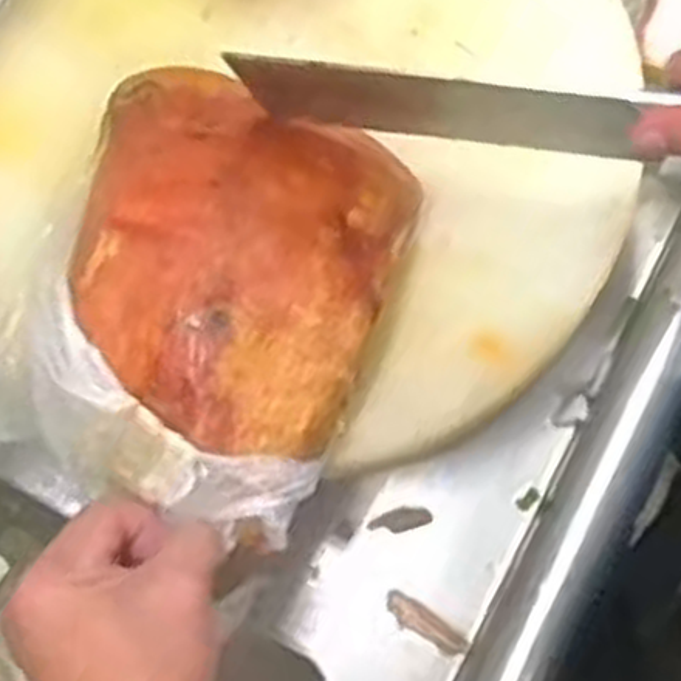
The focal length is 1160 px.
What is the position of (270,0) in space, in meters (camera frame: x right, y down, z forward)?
(-0.039, -0.184, 0.614)

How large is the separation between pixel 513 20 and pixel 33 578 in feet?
1.157

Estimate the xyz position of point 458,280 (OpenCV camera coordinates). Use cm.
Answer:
(5.9, -3.0, 57.2)

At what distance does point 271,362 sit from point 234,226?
0.065 metres

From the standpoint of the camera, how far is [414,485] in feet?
2.115

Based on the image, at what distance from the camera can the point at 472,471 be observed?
64.1cm

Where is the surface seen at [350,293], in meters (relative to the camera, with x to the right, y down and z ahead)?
(0.005, -0.022, 0.535)

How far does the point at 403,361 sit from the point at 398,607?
5.80 inches

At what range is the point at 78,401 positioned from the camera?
518 millimetres

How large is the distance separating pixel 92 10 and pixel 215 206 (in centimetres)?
16.1

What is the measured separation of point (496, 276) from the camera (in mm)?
574

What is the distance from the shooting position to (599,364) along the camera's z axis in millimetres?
637

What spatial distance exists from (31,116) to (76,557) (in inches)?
9.29

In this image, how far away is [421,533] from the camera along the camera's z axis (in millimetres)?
639

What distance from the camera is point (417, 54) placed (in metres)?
0.602

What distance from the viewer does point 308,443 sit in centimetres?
52.1

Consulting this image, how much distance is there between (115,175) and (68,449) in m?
0.125

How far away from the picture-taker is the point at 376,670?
632 millimetres
